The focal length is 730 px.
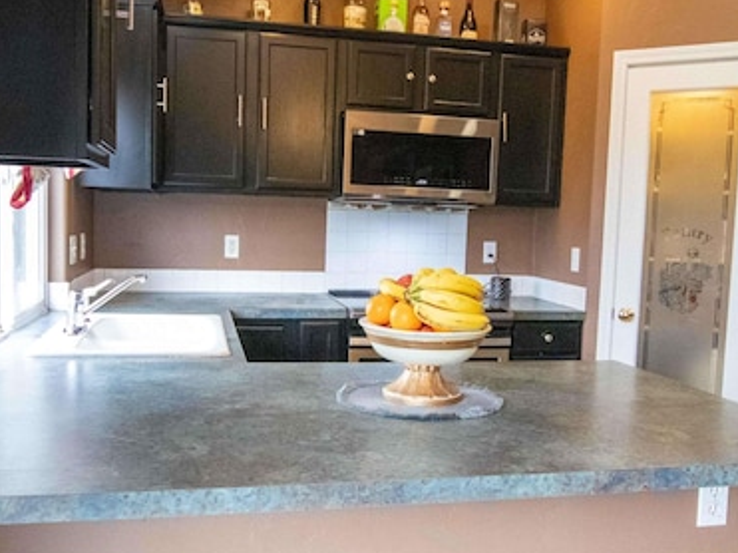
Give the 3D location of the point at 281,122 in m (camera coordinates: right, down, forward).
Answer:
(-0.43, -0.75, 3.58)

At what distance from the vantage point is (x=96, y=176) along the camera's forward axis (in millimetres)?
3257

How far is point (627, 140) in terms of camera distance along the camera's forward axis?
342 centimetres

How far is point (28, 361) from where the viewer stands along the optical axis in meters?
1.99

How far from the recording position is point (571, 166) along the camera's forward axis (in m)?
3.78

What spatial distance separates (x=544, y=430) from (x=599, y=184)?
237cm

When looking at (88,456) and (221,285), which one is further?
(221,285)

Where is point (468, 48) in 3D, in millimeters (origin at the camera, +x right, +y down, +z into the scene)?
(506, -1156, 3710)

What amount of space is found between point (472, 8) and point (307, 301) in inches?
71.5

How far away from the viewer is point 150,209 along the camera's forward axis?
12.5 ft

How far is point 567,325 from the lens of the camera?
11.7 feet

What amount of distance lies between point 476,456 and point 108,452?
610 millimetres

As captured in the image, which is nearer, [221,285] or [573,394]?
[573,394]

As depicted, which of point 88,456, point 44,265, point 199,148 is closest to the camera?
point 88,456

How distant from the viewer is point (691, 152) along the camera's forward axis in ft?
10.8

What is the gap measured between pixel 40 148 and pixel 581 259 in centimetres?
287

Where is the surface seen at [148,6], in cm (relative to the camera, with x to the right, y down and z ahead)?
(-96, -117, 318)

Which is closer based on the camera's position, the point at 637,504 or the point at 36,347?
the point at 637,504

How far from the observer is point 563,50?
3.77 metres

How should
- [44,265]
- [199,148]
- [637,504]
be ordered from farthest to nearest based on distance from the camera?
[199,148] > [44,265] > [637,504]

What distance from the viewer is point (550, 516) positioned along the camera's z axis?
143cm

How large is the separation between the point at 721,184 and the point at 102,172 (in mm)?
2716

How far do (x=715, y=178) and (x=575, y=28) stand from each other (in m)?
1.07
